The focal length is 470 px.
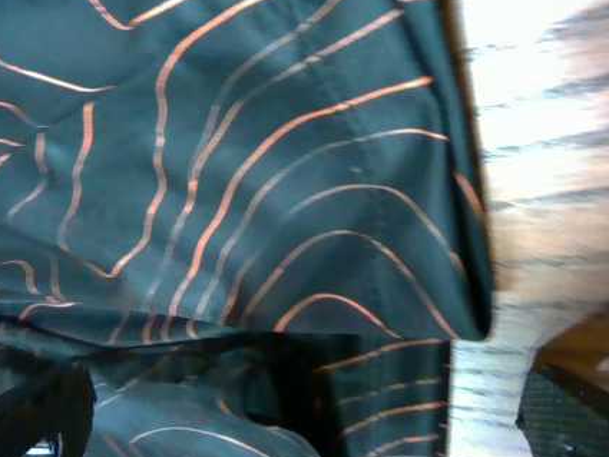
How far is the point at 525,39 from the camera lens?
7.9 centimetres

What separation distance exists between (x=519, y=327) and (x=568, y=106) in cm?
4.5

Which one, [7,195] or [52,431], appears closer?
[52,431]

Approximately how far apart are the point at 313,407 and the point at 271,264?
0.146 ft

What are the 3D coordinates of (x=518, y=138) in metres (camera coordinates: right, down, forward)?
(0.039, -0.017, 0.085)

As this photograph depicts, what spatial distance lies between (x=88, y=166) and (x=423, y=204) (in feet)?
0.363

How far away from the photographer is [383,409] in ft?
0.386

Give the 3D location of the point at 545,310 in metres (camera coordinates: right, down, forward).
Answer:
(0.048, 0.016, 0.092)

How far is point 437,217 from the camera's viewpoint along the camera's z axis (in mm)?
86

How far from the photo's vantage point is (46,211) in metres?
0.167

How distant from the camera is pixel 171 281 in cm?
14.1

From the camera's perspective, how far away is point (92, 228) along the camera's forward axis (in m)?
0.157

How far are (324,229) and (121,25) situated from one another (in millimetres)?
74

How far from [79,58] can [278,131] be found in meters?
0.067

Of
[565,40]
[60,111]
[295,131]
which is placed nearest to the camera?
[565,40]

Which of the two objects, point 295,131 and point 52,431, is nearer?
point 52,431

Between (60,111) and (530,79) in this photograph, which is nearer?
(530,79)

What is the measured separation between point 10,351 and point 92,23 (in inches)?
6.47

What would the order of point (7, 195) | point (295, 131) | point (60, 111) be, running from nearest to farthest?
point (295, 131) → point (60, 111) → point (7, 195)

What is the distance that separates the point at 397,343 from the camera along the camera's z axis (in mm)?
109

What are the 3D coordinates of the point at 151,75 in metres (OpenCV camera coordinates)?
(-0.038, -0.038, 0.113)

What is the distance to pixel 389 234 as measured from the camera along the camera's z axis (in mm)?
94

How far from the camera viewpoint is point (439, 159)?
85 mm
